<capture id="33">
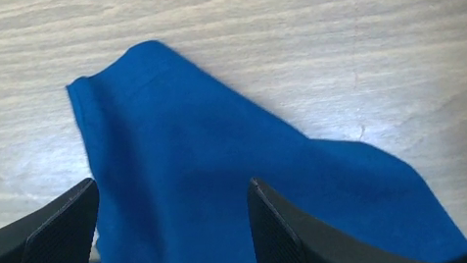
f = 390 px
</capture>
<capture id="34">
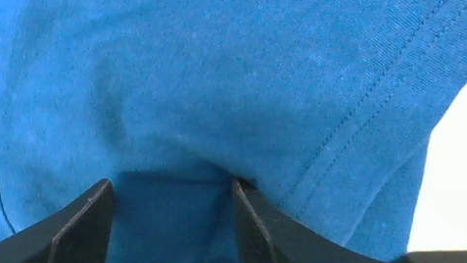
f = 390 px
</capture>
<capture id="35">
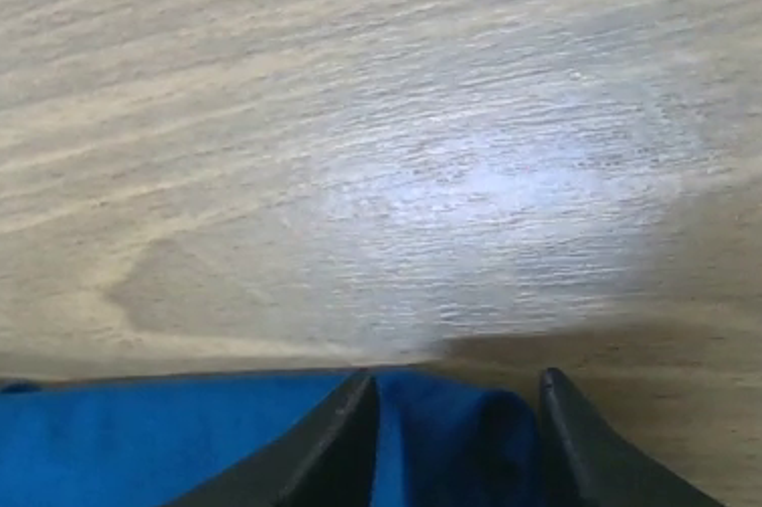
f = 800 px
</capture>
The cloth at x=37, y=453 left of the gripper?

yep

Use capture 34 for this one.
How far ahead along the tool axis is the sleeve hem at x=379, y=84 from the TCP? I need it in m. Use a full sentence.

The sleeve hem at x=379, y=84 lies ahead of the gripper tips, along the gripper axis, by 0.009 m.

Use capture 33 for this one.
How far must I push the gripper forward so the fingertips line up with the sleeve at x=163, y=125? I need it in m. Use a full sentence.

The approach depth from the fingertips to the sleeve at x=163, y=125 is about 0.065 m.

